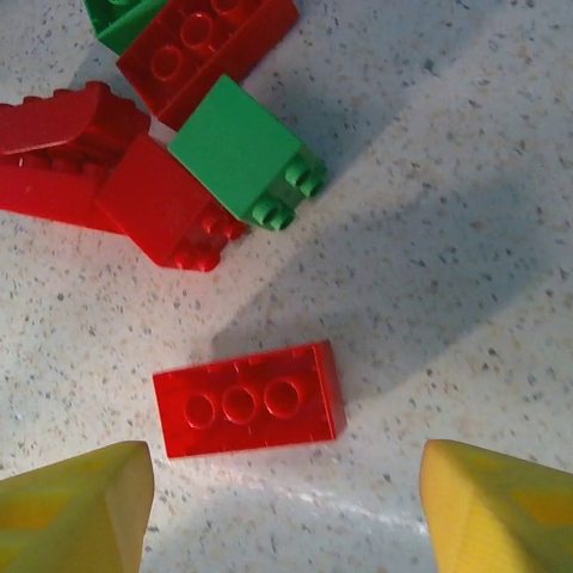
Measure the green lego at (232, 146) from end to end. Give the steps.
Actual size ≈ 4.7 cm
Edges: (195, 112), (296, 204)
Size in the image = √((296 − 195)² + (204 − 112)²) = 137 px
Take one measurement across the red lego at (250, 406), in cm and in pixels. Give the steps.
Actual size ≈ 3.1 cm
Edges: (241, 358), (258, 447)
Size in the image = √((258 − 241)² + (447 − 358)²) = 91 px
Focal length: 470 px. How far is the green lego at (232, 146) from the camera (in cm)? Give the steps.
Depth = focal length × actual size / size in the image = 470 × 4.7 / 137 = 16.1 cm
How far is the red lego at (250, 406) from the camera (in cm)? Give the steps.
Depth = focal length × actual size / size in the image = 470 × 3.1 / 91 = 16.0 cm
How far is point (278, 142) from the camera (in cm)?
14.6
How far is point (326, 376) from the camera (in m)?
0.15
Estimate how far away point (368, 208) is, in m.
0.17
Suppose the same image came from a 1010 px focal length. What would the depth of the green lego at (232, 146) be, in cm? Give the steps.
Depth = focal length × actual size / size in the image = 1010 × 4.7 / 137 = 34.6 cm
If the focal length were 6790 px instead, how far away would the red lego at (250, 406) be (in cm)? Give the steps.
Depth = focal length × actual size / size in the image = 6790 × 3.1 / 91 = 231.3 cm
